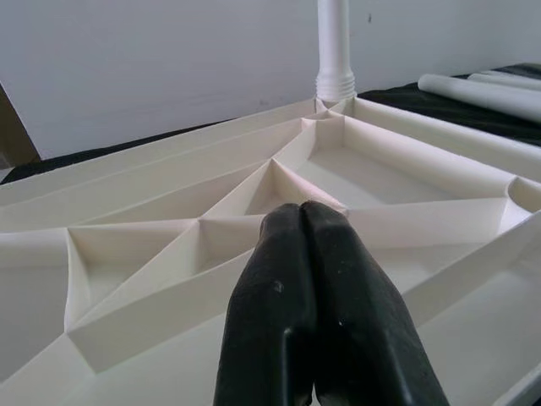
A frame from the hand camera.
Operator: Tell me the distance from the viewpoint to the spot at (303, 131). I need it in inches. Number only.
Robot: 14.6
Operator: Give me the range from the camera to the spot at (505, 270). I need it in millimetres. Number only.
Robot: 209
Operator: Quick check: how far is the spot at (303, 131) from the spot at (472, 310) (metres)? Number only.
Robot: 0.240
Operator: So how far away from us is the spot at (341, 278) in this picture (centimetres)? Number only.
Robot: 6.2
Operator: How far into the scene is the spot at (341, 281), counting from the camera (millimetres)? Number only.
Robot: 61
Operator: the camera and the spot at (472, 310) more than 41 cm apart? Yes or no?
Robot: no
